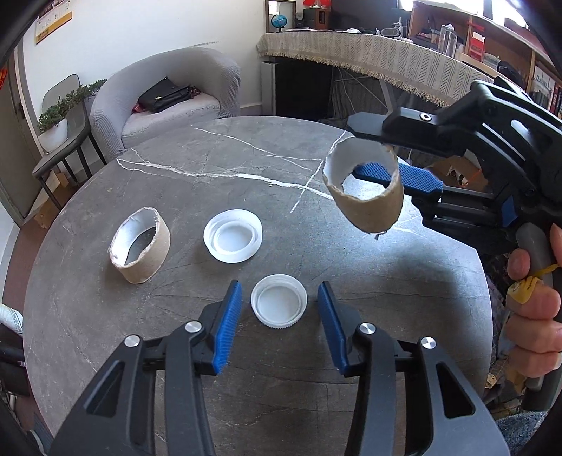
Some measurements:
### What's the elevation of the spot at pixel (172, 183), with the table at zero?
0.000 m

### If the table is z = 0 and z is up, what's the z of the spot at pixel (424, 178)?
0.060 m

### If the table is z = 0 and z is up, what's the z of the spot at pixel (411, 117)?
0.098 m

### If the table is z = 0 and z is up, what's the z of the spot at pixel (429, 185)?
0.059 m

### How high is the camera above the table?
0.123 m

